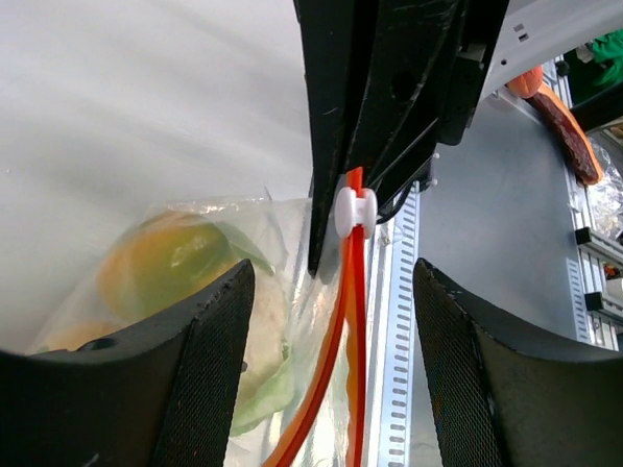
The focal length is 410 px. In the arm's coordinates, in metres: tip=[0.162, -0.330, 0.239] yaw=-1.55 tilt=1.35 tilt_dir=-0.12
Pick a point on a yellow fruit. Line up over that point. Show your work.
Yellow fruit: pixel (70, 339)
Where the gripper would land: (332, 268)
Gap right in the image ≈ -0.082 m
Gap up in the image ≈ -0.003 m
Image right, in the arm's axes = (cos(yaw), sin(yaw)) = (cos(-1.55), sin(-1.55)) = (0.021, -1.000)
Image up, in the arm's axes = (-sin(yaw), cos(yaw)) = (1.000, 0.021)
Move = gap right × image right + gap up × image up = -0.082 × (0.021, -1.000) + (-0.003) × (1.000, 0.021) = (-0.005, 0.082) m
Goal = tip + move = (0.162, -0.330) + (-0.005, 0.082) = (0.157, -0.248) m
Distance to move = √((-0.005)² + 0.082²) = 0.082 m
Lined up to begin with (within 0.02 m)? 0.082 ≥ 0.02, so no
